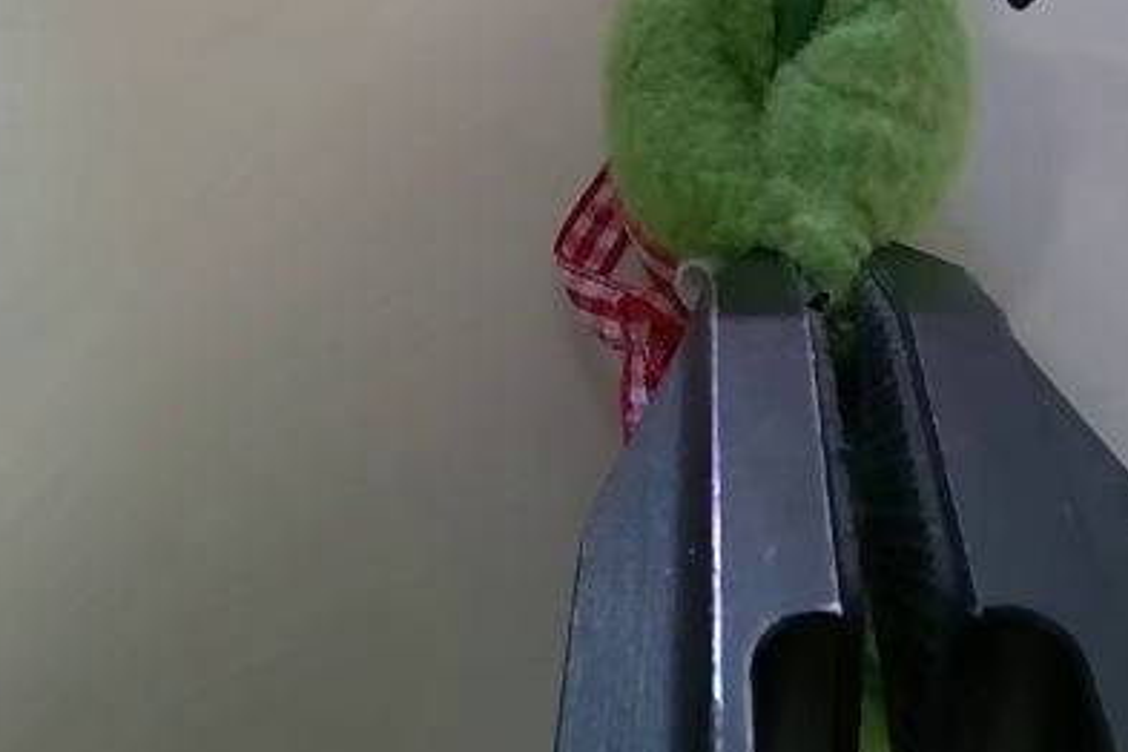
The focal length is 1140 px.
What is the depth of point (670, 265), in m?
0.102
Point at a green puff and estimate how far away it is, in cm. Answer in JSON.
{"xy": [822, 156], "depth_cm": 9.2}
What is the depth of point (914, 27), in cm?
9.6
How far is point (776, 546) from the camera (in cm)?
6.1
